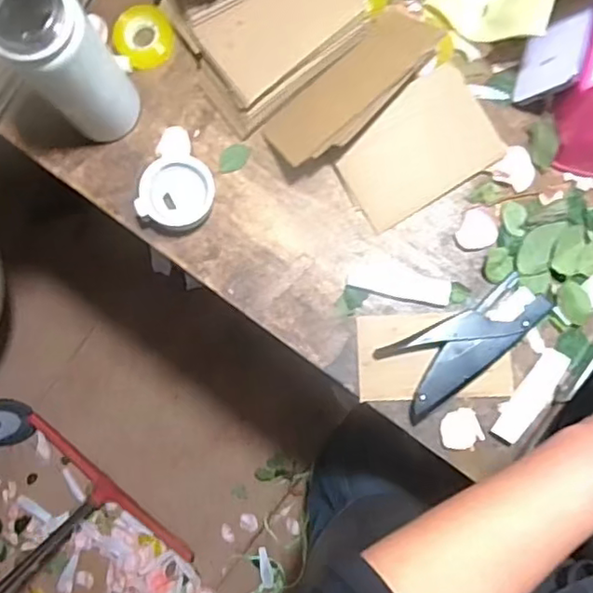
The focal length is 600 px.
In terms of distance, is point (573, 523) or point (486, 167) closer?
point (573, 523)

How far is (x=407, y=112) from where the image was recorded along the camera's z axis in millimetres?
573

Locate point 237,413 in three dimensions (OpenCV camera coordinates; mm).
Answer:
(-134, 268, 1359)

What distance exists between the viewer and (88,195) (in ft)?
1.955

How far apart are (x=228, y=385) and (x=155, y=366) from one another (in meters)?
0.181

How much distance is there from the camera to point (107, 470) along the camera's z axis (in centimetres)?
136.4

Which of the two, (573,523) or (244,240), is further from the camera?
(244,240)

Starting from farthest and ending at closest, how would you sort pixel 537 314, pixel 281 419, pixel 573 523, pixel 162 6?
pixel 281 419
pixel 162 6
pixel 537 314
pixel 573 523

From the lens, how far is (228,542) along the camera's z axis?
1316 millimetres

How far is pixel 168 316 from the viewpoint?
1.368 m

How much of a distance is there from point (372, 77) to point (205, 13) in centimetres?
17.1

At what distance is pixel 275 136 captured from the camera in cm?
60.1

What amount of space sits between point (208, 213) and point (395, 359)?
0.738 feet

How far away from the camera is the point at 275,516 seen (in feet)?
4.305

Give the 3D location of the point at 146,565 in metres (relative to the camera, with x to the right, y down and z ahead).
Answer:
(-0.332, 0.597, 1.295)

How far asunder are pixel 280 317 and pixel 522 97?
0.981 ft

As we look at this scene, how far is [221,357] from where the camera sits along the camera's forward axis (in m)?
1.357

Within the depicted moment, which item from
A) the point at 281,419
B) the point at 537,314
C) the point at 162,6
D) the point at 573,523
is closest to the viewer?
the point at 573,523

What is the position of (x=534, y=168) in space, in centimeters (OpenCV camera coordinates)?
(22.0, -11.8, 57.4)

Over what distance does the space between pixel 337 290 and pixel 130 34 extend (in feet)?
1.070

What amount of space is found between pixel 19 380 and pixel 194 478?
47.2 centimetres

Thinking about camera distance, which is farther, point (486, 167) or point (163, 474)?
point (163, 474)

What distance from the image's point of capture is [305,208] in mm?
585
